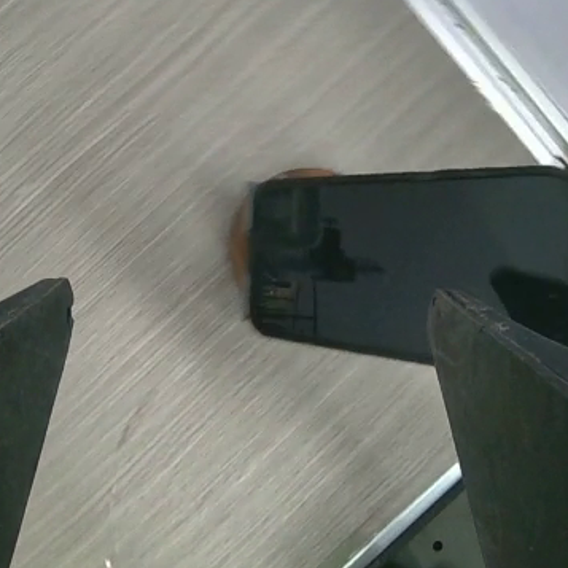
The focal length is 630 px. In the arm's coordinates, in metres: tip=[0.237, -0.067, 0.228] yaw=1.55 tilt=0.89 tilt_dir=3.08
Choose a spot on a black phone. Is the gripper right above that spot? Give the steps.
Black phone: at (354, 255)
Spot straight below the gripper: (232, 264)
Error right in the image ≈ 0.049 m
Error up in the image ≈ 0.009 m
Image right, in the arm's axes = (cos(yaw), sin(yaw)) = (cos(1.55), sin(1.55)) = (0.021, 1.000)
Image up, in the arm's axes = (-sin(yaw), cos(yaw)) = (-1.000, 0.021)
Move = error right × image right + error up × image up = 0.049 × (0.021, 1.000) + 0.009 × (-1.000, 0.021) = (-0.008, 0.049) m
Target = tip + move = (0.237, -0.067) + (-0.008, 0.049) = (0.229, -0.018) m
Length of the move = √((-0.008)² + 0.049²) = 0.050 m
Lined up (within 0.02 m)? 0.050 ≥ 0.02, so no
